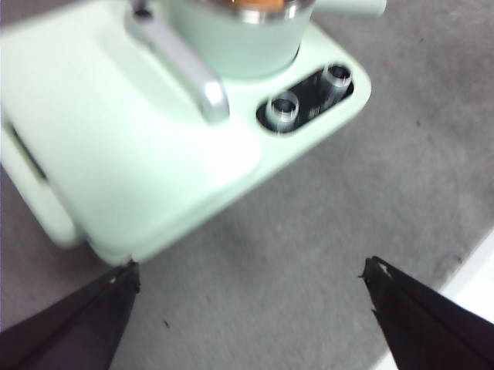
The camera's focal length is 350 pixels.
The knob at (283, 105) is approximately 4 cm in width.
